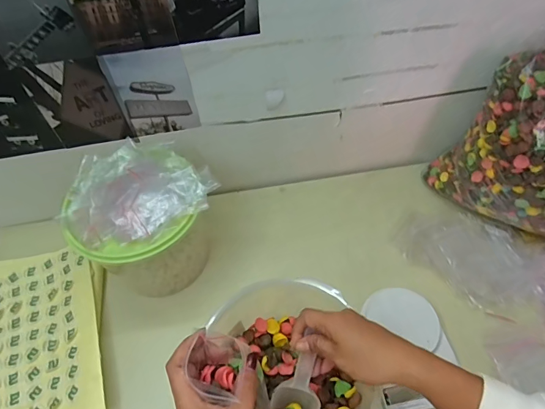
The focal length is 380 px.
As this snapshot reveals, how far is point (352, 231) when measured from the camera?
757 millimetres

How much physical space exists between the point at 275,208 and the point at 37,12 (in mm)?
498

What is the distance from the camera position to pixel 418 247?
0.70m

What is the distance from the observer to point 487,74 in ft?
2.08

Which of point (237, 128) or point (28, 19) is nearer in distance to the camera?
point (28, 19)

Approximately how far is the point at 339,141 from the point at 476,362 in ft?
1.46

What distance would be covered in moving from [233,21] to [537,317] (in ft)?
2.19

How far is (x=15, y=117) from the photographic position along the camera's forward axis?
593 mm

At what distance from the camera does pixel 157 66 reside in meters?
0.56

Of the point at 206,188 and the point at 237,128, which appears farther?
the point at 237,128

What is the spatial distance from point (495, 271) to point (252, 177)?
484mm

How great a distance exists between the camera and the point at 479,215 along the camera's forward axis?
0.71 m

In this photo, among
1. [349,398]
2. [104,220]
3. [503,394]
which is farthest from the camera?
[104,220]

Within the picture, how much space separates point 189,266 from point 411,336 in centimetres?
37.9

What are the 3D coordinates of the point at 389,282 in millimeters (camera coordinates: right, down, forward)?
(212, 140, 687)

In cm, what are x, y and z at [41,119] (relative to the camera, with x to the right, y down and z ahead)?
(-36.2, -13.4, 59.7)

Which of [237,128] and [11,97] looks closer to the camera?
[11,97]

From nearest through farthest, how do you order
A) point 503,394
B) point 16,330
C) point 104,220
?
point 503,394 → point 104,220 → point 16,330

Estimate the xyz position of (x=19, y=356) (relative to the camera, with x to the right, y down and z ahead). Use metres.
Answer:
(-0.419, 0.252, 0.632)

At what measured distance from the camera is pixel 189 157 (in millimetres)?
747

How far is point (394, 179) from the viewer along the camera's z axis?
804 millimetres

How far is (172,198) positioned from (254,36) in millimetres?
262

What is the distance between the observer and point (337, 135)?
740 millimetres
